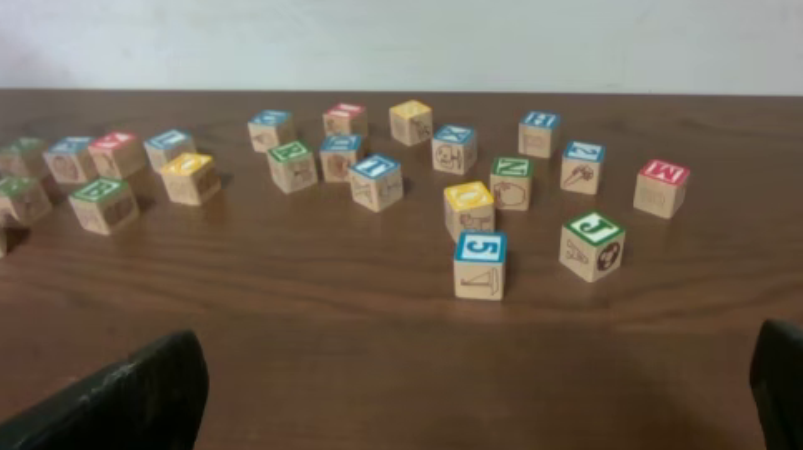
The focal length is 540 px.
> Determine the physical width of the blue-lettered cube seen at 376,175. Report lengths in mm. Leave out the unit.
40
> the block seen at 594,234, width
Report lengths in mm. Leave out the unit.
44
> Range to the blue-lettered cube seen at 376,175? Report lengths in mm. Leave out the unit.
411
> How far away does the block seen at 594,234 sit from the point where this was shot? Report lengths in mm. Leave out the unit.
345
> Next, the distance between the blue-lettered cube seen at 376,175 and the block seen at 594,234. Report lengths in mm. Leave out the unit.
169
